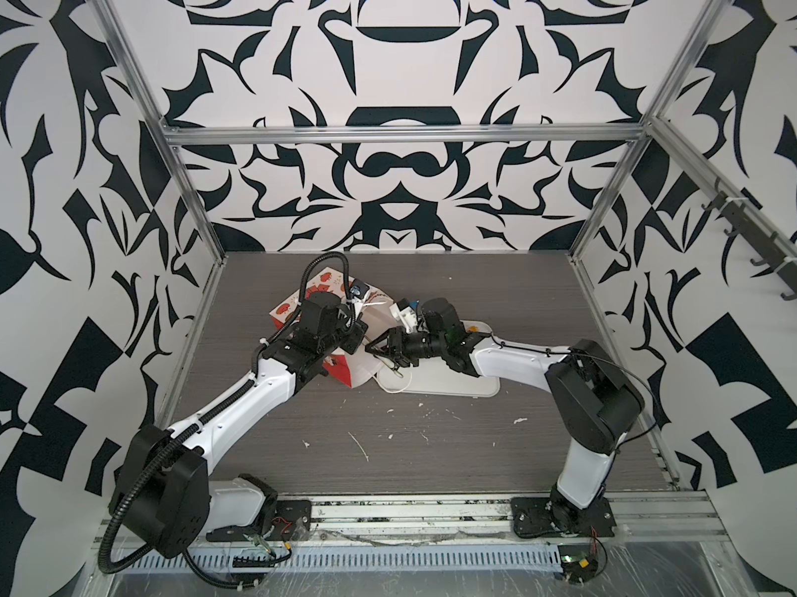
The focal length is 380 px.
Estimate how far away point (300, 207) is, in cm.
113.9
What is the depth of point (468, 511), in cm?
76.1
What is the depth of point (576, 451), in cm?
57.4
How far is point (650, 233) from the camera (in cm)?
94.9
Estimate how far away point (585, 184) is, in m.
1.086
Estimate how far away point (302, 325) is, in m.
0.633
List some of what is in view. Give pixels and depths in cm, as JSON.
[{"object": "aluminium base rail", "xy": [686, 518], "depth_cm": 76.7}]
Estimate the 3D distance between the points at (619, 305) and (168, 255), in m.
1.231
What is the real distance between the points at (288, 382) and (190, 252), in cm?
73.4
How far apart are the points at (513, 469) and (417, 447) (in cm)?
21.0
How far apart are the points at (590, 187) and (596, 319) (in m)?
0.384
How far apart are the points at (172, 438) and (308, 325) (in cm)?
25.3
